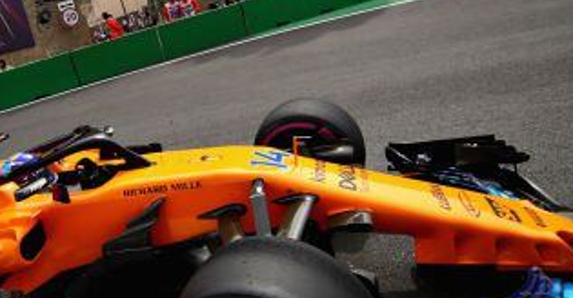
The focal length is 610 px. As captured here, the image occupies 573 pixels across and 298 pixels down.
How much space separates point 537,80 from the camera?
19.1 ft

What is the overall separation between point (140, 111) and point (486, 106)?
18.1 feet

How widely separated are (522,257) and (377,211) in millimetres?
497

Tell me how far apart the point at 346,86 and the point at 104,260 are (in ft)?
17.7

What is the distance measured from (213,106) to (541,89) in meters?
4.15

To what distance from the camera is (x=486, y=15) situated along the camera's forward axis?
10302 mm

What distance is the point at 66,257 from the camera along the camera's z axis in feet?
8.45

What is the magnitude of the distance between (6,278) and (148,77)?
11989mm

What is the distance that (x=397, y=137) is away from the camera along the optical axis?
16.8 feet

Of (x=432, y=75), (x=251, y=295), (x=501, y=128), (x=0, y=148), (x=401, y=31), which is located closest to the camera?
(x=251, y=295)

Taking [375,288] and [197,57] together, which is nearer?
[375,288]

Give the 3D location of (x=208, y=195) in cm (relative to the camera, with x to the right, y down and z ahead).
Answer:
(-33, 19, 246)

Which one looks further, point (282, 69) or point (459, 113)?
point (282, 69)

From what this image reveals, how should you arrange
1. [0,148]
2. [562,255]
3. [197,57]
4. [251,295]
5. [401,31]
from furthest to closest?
[197,57] → [401,31] → [0,148] → [562,255] → [251,295]

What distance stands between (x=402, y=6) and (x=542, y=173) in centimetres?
1134

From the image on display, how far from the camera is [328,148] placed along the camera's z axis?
3.33 m

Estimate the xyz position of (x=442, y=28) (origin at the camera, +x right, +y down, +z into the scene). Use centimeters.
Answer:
(230, -184, 1018)

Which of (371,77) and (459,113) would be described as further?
(371,77)

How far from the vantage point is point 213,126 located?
7.05m

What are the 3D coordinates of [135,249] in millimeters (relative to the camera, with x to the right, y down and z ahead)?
(-626, 418, 2413)

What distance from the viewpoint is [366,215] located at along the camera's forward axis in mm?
2348

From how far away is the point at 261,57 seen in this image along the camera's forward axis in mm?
12331

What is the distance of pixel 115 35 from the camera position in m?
20.5
